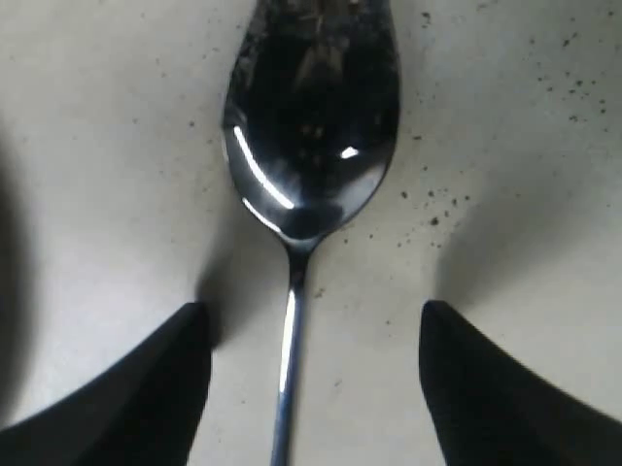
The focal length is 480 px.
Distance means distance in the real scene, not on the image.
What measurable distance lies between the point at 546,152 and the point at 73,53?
108 mm

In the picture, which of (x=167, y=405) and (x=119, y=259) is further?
(x=119, y=259)

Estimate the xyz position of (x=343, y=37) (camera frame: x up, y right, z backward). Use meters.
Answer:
(0.034, 0.007, -0.095)

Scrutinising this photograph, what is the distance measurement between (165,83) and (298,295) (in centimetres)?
6.0

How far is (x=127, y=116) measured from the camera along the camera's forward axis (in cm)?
10.6

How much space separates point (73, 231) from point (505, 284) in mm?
108

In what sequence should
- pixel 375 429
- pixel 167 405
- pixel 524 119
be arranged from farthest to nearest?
pixel 375 429 > pixel 524 119 > pixel 167 405

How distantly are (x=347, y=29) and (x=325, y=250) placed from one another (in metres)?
0.05

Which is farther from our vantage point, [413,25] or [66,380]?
[66,380]

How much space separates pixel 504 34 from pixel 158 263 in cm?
9.6

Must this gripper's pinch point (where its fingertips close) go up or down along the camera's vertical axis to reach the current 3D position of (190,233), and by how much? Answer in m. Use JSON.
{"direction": "up", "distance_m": 0.026}

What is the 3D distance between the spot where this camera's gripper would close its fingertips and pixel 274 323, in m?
0.01

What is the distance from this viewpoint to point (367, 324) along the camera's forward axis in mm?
126

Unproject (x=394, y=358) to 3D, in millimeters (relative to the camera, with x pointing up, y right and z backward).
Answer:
(-40, 23, -130)

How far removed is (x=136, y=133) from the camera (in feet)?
0.35

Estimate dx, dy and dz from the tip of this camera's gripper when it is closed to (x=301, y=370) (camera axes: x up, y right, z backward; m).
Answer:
(-0.011, -0.004, -0.010)

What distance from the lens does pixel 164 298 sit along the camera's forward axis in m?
0.12

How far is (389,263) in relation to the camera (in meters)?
0.12

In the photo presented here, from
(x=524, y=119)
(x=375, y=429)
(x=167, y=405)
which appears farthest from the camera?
(x=375, y=429)

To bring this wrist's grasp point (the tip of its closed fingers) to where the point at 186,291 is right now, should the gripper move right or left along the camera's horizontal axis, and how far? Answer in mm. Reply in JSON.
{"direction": "left", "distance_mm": 33}

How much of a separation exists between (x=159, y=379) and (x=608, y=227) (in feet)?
0.37

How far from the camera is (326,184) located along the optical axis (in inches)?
3.99

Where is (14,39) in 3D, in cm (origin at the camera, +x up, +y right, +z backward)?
(3.5, -6.0, -9.8)

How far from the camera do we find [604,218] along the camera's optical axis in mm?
121

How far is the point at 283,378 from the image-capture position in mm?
130

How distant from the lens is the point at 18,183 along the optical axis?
10.8 centimetres

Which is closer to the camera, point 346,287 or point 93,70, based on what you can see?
point 93,70
